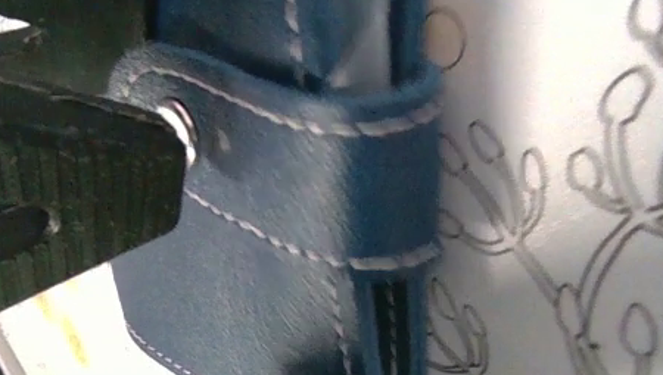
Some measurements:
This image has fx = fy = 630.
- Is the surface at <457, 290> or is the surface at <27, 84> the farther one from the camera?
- Between the surface at <457, 290> and the surface at <27, 84>, the one lying at greater depth is the surface at <457, 290>.
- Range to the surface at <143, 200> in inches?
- From the look of it, the surface at <143, 200> is 2.7 in from the camera.
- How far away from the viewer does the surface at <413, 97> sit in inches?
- The camera is separated from the surface at <413, 97> by 2.6 in.
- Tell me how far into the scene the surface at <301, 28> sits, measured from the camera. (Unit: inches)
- The z-distance from the camera to the surface at <301, 28> is 2.6 in.
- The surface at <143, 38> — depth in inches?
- The camera is separated from the surface at <143, 38> by 3.6 in.
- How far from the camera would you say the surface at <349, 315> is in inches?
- The depth at the surface at <349, 315> is 3.0 in.
